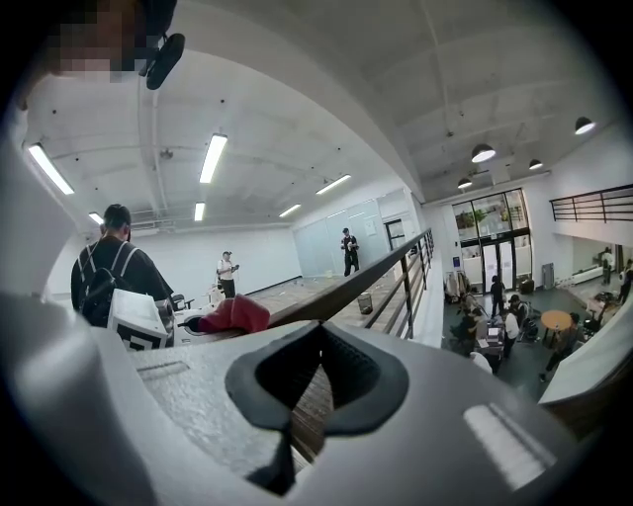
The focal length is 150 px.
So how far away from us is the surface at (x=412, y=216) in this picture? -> 3.68 m
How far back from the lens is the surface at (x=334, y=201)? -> 5.31 m
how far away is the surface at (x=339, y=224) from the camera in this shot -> 5.29 m
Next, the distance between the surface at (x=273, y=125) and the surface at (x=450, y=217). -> 7.09 m
